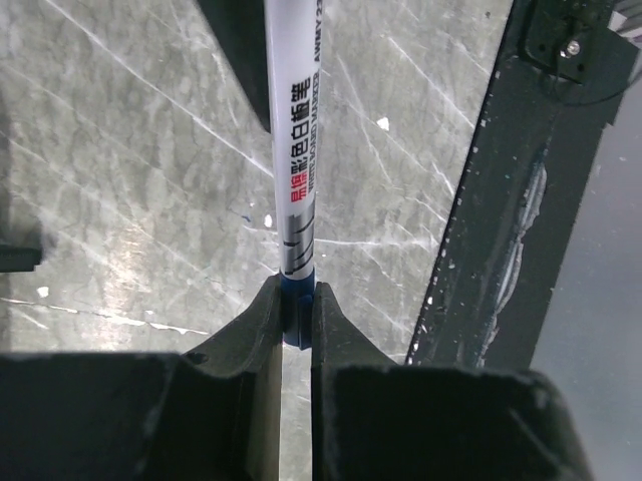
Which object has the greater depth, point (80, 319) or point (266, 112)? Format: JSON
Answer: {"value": "point (80, 319)"}
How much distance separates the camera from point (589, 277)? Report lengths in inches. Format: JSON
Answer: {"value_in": 13.6}
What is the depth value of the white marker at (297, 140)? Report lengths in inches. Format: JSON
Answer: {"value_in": 3.2}
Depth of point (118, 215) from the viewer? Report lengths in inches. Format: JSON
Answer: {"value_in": 9.4}
